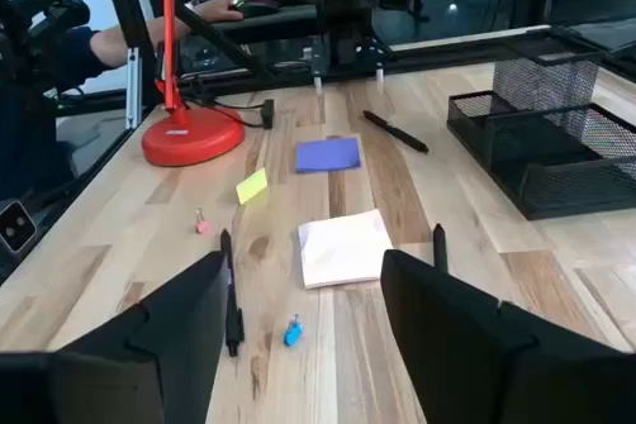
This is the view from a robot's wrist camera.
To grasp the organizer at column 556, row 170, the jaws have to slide right.
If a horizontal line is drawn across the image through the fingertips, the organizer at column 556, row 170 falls above it.
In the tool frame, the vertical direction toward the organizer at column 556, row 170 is down.
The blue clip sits 19.8 centimetres from the gripper's fingertips.
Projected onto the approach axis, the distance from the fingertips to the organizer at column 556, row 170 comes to 22.5 centimetres.
